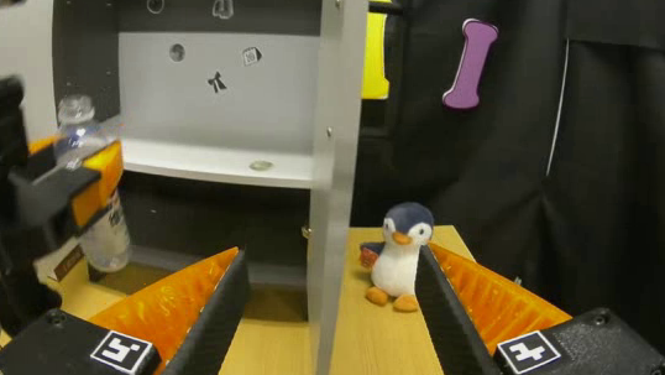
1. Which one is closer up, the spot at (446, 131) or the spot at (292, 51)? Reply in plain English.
Checking the spot at (446, 131) against the spot at (292, 51), the one with less depth is the spot at (292, 51).
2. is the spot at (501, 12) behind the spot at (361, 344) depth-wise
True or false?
True
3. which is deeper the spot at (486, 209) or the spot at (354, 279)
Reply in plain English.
For the spot at (486, 209) versus the spot at (354, 279), the deeper object is the spot at (486, 209).
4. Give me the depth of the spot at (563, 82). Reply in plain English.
Measured from the camera, the spot at (563, 82) is 0.926 metres away.
